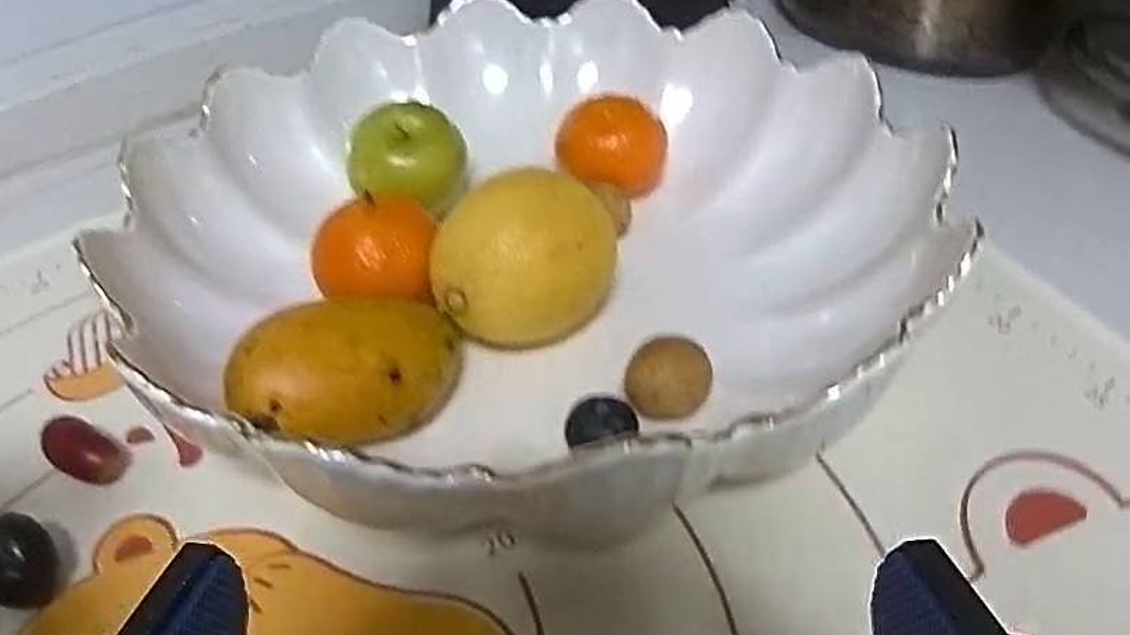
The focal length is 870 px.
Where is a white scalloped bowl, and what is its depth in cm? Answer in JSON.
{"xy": [791, 238], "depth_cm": 31.9}
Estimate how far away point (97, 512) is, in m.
0.243
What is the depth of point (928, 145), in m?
0.274
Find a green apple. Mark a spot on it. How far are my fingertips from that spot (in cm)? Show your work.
Where the fingertips would meet: at (564, 545), depth ≈ 12.9 cm
Green apple: at (408, 149), depth ≈ 32.4 cm
Forward = object depth - fingertip depth = 32.4 - 12.9 = 19.5 cm
Right of the fingertips ≈ -5.8 cm
Down from the fingertips ≈ -9.6 cm
Straight-line distance = √(forward² + right² + down²) = √(19.5² + (-5.8)² + (-9.6)²) = 22.5 cm
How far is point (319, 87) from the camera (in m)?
0.358
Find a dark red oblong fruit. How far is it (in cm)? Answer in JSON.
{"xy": [72, 441], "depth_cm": 24.7}
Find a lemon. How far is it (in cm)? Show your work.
Pixel: (526, 250)
Edges: (459, 326), (592, 193)
Size in the image = √((592 - 459)² + (326 - 193)²) = 188 px
Actual size ≈ 5.9 cm
Distance = focal length × actual size / size in the image = 870 × 5.9 / 188 = 27.3 cm
